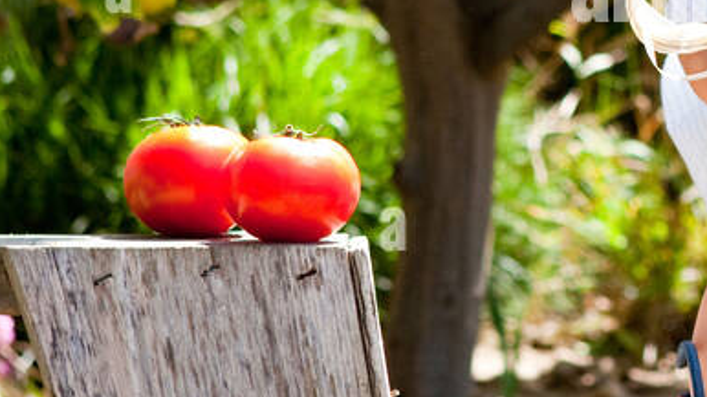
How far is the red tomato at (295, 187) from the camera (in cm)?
172.9
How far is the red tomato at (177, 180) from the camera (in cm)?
176.6
